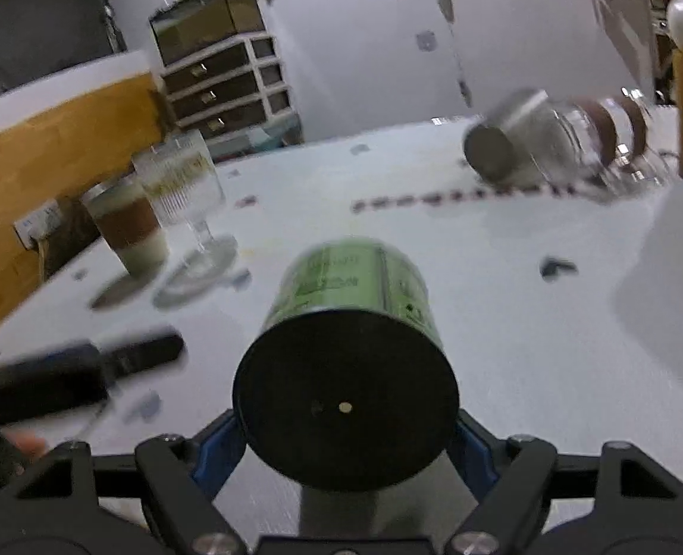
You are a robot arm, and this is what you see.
Of the two, pixel 226,78 and pixel 223,281, which is closest to the camera?
=> Pixel 223,281
what is the distance from camera to pixel 69,244 minus the distance to pixel 132,403
=> 743 mm
Quick sanity check: pixel 542,246 more than 660 mm out from the camera?
=> No
what is distance of pixel 250,77 to the camera
=> 1122 mm
How far is pixel 223,281 from pixel 226,78?
=> 980 mm
